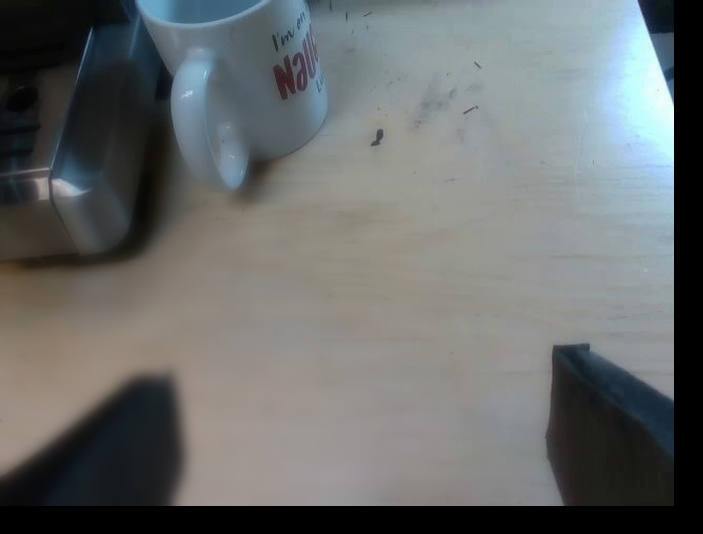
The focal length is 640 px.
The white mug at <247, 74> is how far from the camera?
approx. 0.320 meters
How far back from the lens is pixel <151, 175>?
approx. 0.383 meters
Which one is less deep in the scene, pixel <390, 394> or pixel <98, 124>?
pixel <390, 394>
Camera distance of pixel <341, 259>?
approx. 0.332 meters
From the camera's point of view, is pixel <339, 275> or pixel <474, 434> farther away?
pixel <339, 275>
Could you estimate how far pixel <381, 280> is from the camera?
approx. 0.321 meters
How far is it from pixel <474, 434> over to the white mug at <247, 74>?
approx. 0.201 meters
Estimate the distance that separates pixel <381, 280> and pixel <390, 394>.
approx. 0.060 meters
